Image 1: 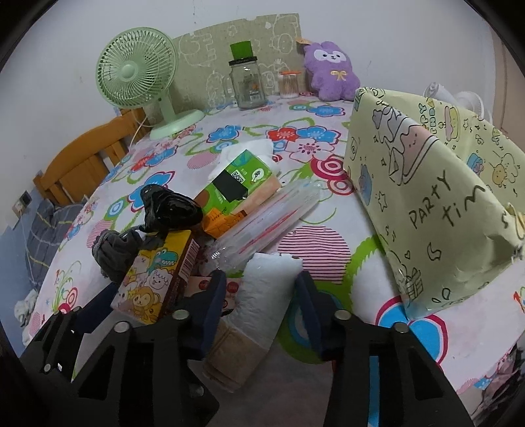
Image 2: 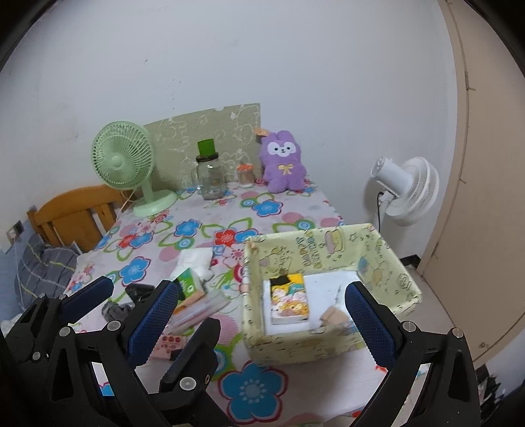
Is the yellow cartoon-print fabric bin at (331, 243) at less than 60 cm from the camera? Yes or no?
yes

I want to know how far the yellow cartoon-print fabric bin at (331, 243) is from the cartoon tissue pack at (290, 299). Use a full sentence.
The straight-line distance between the yellow cartoon-print fabric bin at (331, 243) and the cartoon tissue pack at (290, 299) is 10.1 cm.

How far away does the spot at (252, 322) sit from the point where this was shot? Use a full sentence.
The distance between the camera and the spot at (252, 322) comes out to 17.4 cm.

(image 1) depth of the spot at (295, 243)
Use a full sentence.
The spot at (295, 243) is at a depth of 15.9 cm.

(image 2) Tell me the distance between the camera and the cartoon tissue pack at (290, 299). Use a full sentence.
The depth at the cartoon tissue pack at (290, 299) is 26.1 cm.

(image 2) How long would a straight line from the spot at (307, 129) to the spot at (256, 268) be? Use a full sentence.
The distance of the spot at (307, 129) from the spot at (256, 268) is about 58.8 cm.

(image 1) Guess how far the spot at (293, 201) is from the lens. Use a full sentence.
The camera is separated from the spot at (293, 201) by 15.7 cm.

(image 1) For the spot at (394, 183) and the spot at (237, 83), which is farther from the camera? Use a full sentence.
Out of the spot at (394, 183) and the spot at (237, 83), the one further from the camera is the spot at (237, 83).

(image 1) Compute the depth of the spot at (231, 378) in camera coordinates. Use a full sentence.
The distance between the camera and the spot at (231, 378) comes out to 8.3 cm.

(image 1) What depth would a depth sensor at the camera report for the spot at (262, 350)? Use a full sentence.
The spot at (262, 350) has a depth from the camera of 9.7 cm.

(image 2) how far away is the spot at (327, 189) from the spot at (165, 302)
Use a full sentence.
The spot at (165, 302) and the spot at (327, 189) sit about 80.0 cm from each other.

